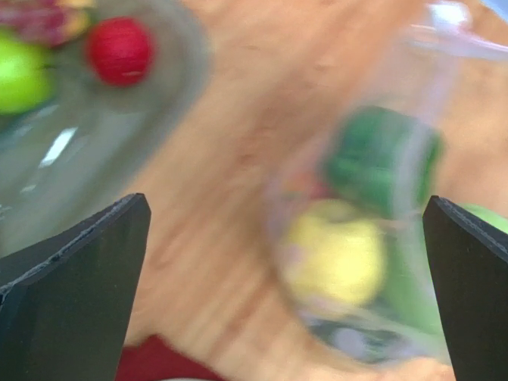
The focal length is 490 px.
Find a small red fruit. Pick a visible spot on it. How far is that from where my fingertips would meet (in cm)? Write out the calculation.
Where the fingertips would meet: at (286, 210), depth ≈ 14.9 cm
Small red fruit: at (119, 51), depth ≈ 45.7 cm
Ahead = object depth - fingertip depth = 45.7 - 14.9 = 30.8 cm
Right of the fingertips ≈ -15.7 cm
Down from the fingertips ≈ -10.8 cm
Distance = √(ahead² + right² + down²) = √(30.8² + (-15.7)² + (-10.8)²) = 36.2 cm
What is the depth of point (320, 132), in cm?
55.2
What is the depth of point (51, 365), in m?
0.088
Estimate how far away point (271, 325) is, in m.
0.465
